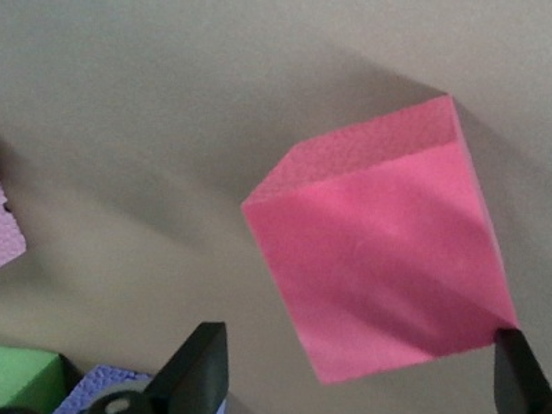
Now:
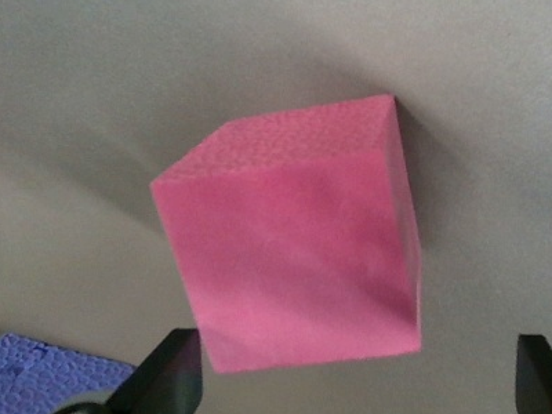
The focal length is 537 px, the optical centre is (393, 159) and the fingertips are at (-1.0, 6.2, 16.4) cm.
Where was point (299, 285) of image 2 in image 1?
[391, 287]
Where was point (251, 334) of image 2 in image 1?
[350, 342]
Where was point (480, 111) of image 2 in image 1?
[536, 98]
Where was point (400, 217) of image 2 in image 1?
[479, 207]
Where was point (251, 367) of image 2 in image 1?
[354, 375]
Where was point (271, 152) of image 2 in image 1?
[348, 162]
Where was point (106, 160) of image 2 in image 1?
[183, 189]
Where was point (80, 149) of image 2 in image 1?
[155, 180]
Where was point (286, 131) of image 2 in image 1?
[356, 143]
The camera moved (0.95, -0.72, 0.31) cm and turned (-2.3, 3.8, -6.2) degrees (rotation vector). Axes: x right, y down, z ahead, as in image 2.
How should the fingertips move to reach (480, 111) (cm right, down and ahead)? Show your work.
Match in image 1: (536, 98)
Lens distortion: small
With the camera's turn undone = (536, 98) rotated by (2.3, -3.8, 6.2) degrees = (506, 91)
Shift in x = 506 - 480 = 26 px
Pixels from centre = 506 - 393 = 113 px
Depth = (focal length × move right - pixels from centre × move ahead) / shift = (537 × 0.95 - 113 × 0.31) / 26 = (510.15 - 35.03) / 26 = 475.12 / 26 = 18.3 cm
Right of the camera = (x - centre x) × depth / focal length = (480 - 393) × 18.3 / 537 = 3.0 cm
Down from the camera = (y - centre y) × depth / focal length = (111 - 159) × 18.3 / 537 = -1.6 cm
From the fingertips = (right, down, depth) - fingertips = (3.0, -1.6, 18.3) - (-1.0, 6.2, 16.4) = (4.0, -7.8, 1.9) cm
Is that point where the fingertips would close? no
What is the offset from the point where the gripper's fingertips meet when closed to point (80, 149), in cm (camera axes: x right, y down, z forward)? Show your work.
Match in image 1: (155, 180)
Lens distortion: small
With the camera's turn undone = (155, 180) rotated by (2.3, -3.8, 6.2) degrees = (111, 130)
Shift in x = 111 - 80 = 31 px
Pixels from centre = 111 - 393 = -282 px
Depth = (focal length × move right - pixels from centre × move ahead) / shift = (537 × 0.95 - (-282) × 0.31) / 31 = (510.15 - (-87.42)) / 31 = 597.57 / 31 = 19.3 cm
Right of the camera ≈ -11.4 cm
Down from the camera ≈ -0.3 cm
From the fingertips = (right, down, depth) - fingertips = (-11.4, -0.3, 19.3) - (-1.0, 6.2, 16.4) = (-10.4, -6.5, 2.9) cm
Is that point where the fingertips would close? no
